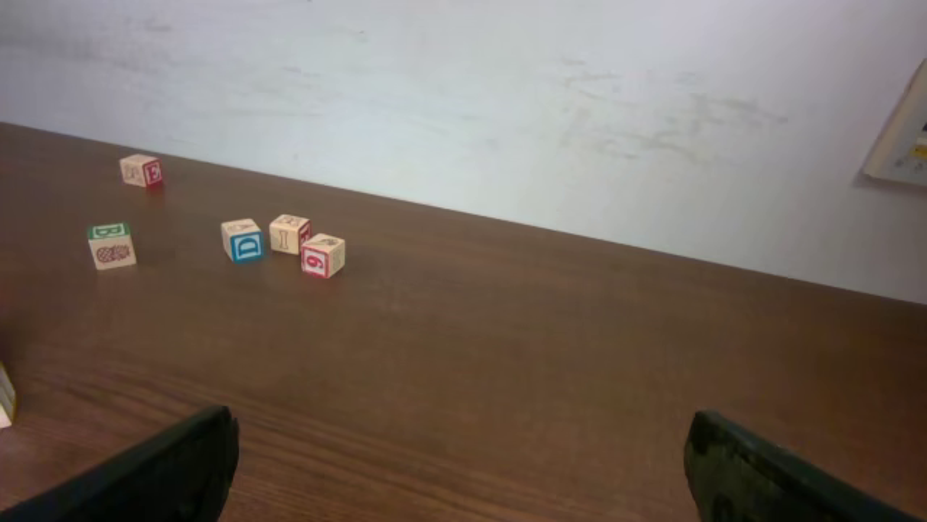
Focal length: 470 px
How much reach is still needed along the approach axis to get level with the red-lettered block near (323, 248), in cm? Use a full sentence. Along where the gripper points, the separation between its tips and the red-lettered block near (323, 248) is 33.8 centimeters.
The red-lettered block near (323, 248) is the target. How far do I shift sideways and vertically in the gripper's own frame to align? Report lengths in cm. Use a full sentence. The sideways and vertical offset from the gripper's axis to the red-lettered block near (323, 248) is 13.1 centimeters left and 10.5 centimeters down.
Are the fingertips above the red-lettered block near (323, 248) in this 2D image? No.
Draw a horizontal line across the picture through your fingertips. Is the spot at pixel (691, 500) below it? Yes.
